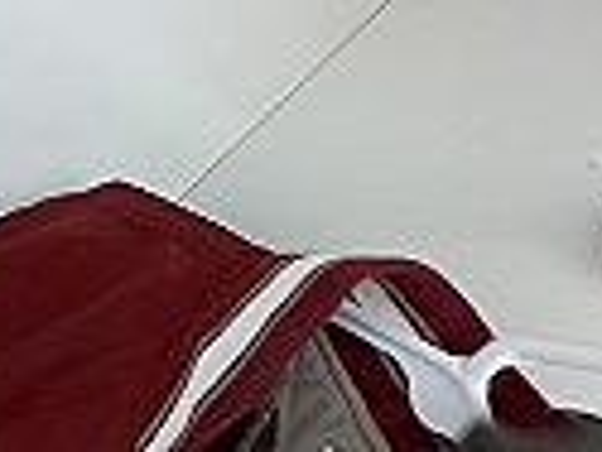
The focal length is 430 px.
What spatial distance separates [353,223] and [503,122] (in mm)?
114

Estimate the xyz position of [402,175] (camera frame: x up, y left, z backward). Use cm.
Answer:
(3.3, -6.7, -28.2)

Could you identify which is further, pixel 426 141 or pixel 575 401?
pixel 426 141

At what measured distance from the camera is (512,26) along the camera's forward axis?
0.936 feet

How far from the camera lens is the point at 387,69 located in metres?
0.32

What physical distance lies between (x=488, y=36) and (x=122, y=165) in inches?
10.65

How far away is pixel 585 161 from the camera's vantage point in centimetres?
23.5

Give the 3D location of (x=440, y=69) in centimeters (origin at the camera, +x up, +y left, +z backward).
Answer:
(10.9, -9.8, -29.7)

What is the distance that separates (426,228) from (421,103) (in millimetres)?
93

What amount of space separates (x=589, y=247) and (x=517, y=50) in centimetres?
14.1

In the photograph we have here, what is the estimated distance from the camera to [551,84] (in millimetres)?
260

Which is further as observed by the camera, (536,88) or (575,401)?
(536,88)

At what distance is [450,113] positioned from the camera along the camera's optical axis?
28.3 centimetres

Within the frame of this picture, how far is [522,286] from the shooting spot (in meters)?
0.23

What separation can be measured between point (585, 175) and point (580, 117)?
0.04 m

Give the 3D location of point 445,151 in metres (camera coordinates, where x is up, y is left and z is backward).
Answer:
(0.048, -0.094, -0.275)

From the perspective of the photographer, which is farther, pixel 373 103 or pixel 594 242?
pixel 373 103

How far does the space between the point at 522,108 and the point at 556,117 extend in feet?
0.07

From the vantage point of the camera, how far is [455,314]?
0.17 m

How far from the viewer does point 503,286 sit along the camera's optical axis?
22.9 cm

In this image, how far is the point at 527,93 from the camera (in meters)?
0.27
